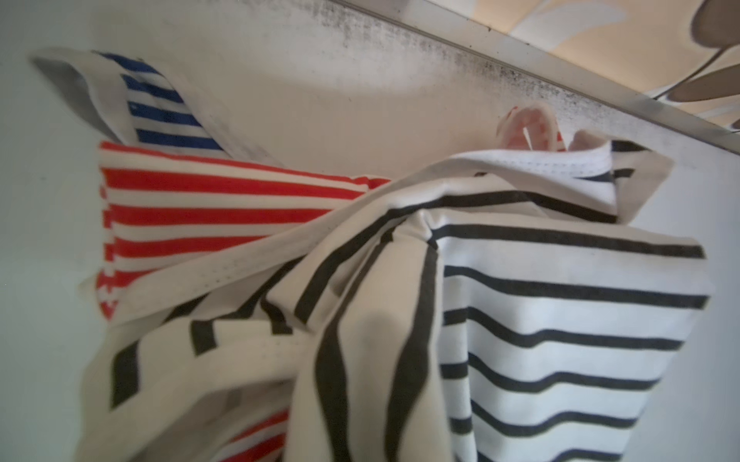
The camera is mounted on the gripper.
I need to know whether the blue-and-white striped cloth at column 160, row 104 is less than 60 mm from the hand's fingertips.
(A) Yes
(B) No
Answer:
B
